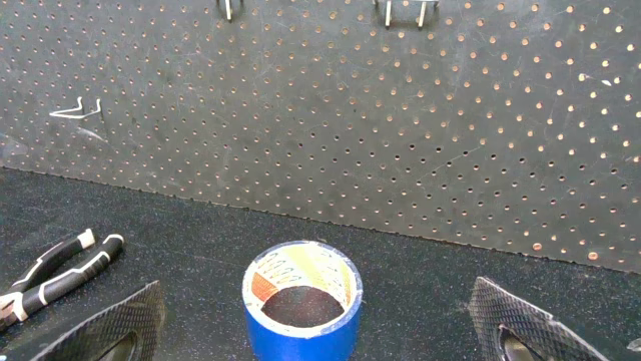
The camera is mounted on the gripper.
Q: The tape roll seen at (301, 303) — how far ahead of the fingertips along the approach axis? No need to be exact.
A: 13 centimeters
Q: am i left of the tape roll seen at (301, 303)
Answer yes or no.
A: no
